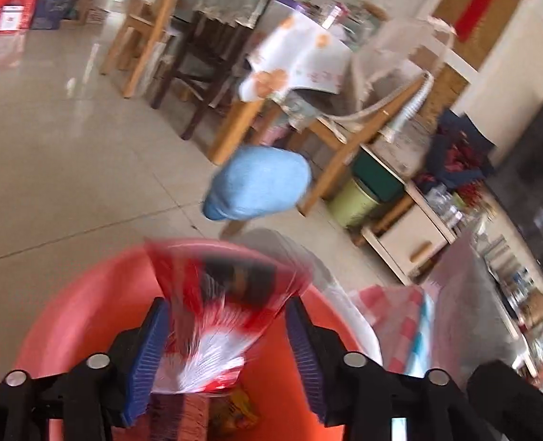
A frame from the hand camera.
How far off is the red sachet seen at (224,297) from whoever took this picture?
A) 4.2 inches
B) 2.0 inches
-> A
How far away does the orange bin seen at (77,297) sit from the point where this was shot?
A) 8.9 inches
B) 4.5 inches
-> B
Range to pixel (374,234)?
A) 126.0 inches
B) 59.0 inches
C) 27.7 inches
-> B
the depth at pixel (109,140)?
A) 21.5 inches
B) 39.8 inches
-> B
What is the Euclidean distance between the orange bin seen at (77,297) and the red sachet seen at (224,297)?
A) 1.9 inches
B) 3.0 inches
-> B
Is the camera closer to pixel (283,354) than to pixel (325,45)?
A) No
B) Yes
-> B
Let me know the depth of pixel (138,147).
A) 28.0 inches
B) 42.7 inches
C) 65.2 inches
-> B
Estimate how far from the lens pixel (143,80) is.
A) 36.3 inches
B) 53.9 inches
-> B
